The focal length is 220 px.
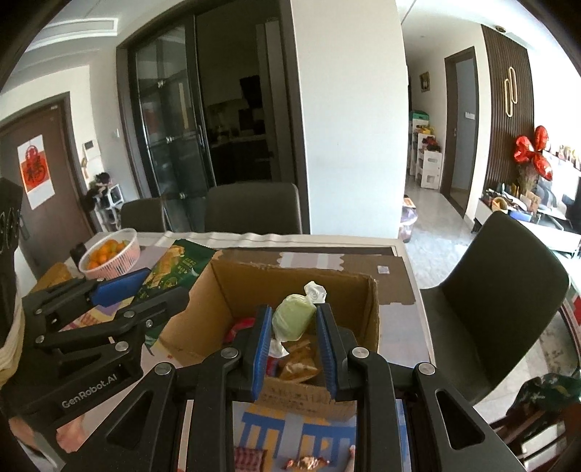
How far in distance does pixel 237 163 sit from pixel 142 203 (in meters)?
2.729

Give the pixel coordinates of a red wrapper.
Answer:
(242, 325)

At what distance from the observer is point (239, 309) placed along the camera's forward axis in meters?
0.363

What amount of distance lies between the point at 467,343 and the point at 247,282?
2.209 ft

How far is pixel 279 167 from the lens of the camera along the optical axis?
152.4 centimetres

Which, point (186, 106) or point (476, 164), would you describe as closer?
point (186, 106)

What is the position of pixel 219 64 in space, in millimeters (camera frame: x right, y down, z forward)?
(-1184, -2960, 2495)

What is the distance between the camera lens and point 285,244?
610mm

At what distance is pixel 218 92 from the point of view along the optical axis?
280.4 centimetres

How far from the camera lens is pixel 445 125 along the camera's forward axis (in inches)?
88.70

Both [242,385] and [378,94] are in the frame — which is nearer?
[242,385]

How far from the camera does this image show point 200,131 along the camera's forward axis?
4.376 ft

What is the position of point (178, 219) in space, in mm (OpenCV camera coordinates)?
(-1077, -286, 1889)

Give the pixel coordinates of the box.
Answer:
(299, 286)

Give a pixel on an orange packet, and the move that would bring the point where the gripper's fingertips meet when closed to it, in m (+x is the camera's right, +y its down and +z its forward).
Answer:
(296, 363), offset (0.002, 0.121, 0.154)

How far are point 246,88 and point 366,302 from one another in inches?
143.42

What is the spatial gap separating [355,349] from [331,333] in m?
0.013

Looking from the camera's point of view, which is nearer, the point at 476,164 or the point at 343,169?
the point at 343,169

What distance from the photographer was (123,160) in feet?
4.845

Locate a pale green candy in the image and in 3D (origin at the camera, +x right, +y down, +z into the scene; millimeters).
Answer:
(292, 320), at (-1, 37, 113)

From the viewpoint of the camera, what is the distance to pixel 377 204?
1290 mm
